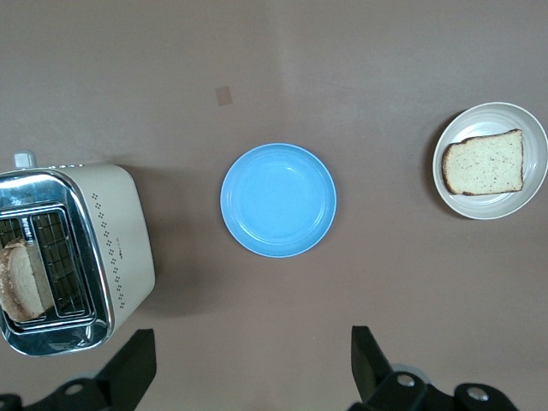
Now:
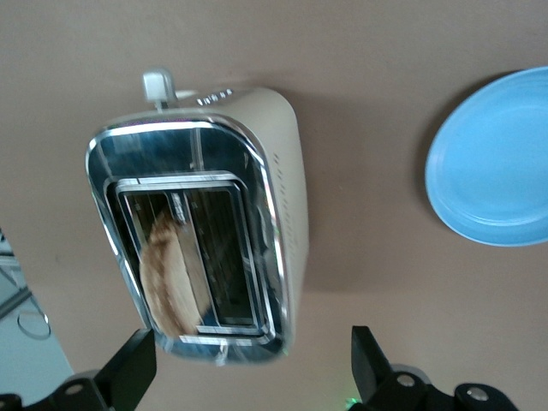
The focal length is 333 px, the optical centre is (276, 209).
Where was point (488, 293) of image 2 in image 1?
[294, 300]
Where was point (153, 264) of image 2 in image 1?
[1, 258]
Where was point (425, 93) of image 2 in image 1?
[215, 163]
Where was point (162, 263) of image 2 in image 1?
[7, 258]
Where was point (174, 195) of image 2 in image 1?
[23, 219]
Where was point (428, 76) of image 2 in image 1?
[215, 153]
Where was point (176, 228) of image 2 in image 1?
[25, 242]
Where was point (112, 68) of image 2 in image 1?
[6, 156]
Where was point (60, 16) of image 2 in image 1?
out of view
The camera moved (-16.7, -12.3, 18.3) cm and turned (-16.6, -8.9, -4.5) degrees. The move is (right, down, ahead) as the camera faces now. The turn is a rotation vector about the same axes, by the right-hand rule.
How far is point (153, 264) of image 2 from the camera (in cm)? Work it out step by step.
In image 1: (1, 258)
Lens distortion: small
With the camera's turn undone = (1, 258) rotated by (16.6, 8.9, 4.5) degrees = (78, 143)
Parallax in y = 143 - 264 = -121 px
Pixels from centre = 143 - 209 = -66 px
Depth = (focal length * move down - pixels from centre * move ahead) / parallax = (333 * (-12.3) - (-66) * 18.3) / (-121) = (-4095.9 - (-1207.8)) / (-121) = -2888.1 / (-121) = 23.9 cm
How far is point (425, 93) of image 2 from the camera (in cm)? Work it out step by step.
In image 1: (215, 163)
Lens distortion: small
With the camera's turn undone = (215, 163) rotated by (16.6, 8.9, 4.5) degrees = (273, 56)
Parallax in x = 273 - 425 = -152 px
Pixels from centre = 273 - 276 = -3 px
Depth = (focal length * move right - pixels from centre * move ahead) / parallax = (333 * (-16.7) - (-3) * 18.3) / (-152) = (-5561.1 - (-54.9)) / (-152) = -5506.2 / (-152) = 36.2 cm
